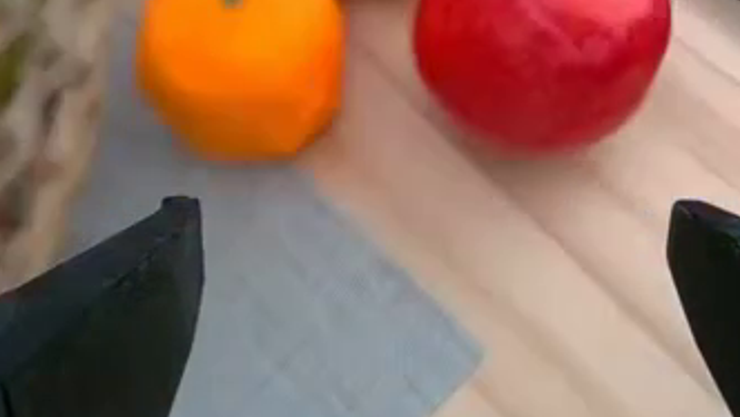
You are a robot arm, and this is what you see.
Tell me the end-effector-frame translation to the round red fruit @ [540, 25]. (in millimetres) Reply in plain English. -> Approximately 36 millimetres to the right, 3 millimetres up and 111 millimetres forward.
